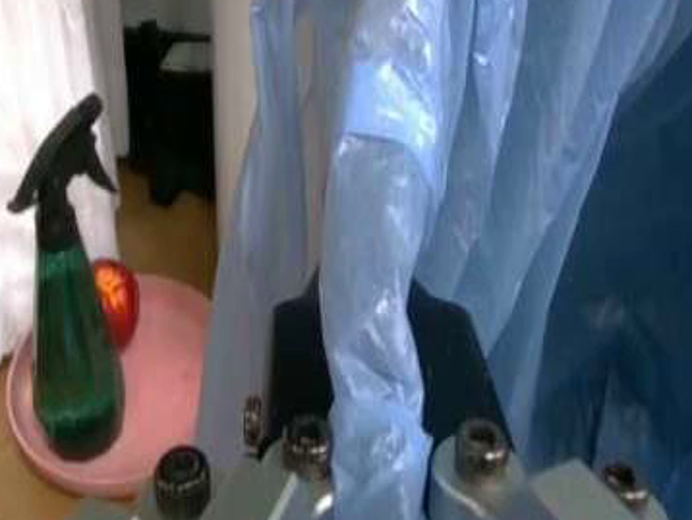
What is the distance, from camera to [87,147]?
1.567ft

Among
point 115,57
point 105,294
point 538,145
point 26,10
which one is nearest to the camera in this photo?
point 538,145

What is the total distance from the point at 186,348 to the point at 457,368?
0.55 metres

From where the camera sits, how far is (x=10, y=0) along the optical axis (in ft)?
1.64

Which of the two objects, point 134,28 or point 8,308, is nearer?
point 8,308

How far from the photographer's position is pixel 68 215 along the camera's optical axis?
1.552 ft

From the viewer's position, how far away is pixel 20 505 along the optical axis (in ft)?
1.70

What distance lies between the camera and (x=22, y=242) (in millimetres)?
573

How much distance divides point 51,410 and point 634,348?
1.479ft

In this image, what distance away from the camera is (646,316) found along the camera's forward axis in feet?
0.87

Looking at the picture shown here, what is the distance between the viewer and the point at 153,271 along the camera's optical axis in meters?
0.72

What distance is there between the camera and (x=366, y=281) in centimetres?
9.5

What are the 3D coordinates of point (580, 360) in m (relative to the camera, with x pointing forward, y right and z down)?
(0.277, 0.100, 0.033)

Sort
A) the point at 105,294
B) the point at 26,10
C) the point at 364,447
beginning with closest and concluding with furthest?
the point at 364,447 < the point at 26,10 < the point at 105,294

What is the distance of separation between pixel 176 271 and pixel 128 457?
218 millimetres

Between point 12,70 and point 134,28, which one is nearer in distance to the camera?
point 12,70

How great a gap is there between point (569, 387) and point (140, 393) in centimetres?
43.8

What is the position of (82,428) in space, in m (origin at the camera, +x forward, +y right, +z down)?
(0.531, -0.229, 0.109)

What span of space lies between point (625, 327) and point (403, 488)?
0.21m

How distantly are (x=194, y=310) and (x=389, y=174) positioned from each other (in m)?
0.58

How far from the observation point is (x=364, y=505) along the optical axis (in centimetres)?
9.1

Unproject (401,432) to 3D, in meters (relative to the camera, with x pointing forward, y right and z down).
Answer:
(0.093, 0.008, 0.019)

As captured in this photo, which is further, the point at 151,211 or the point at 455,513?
the point at 151,211
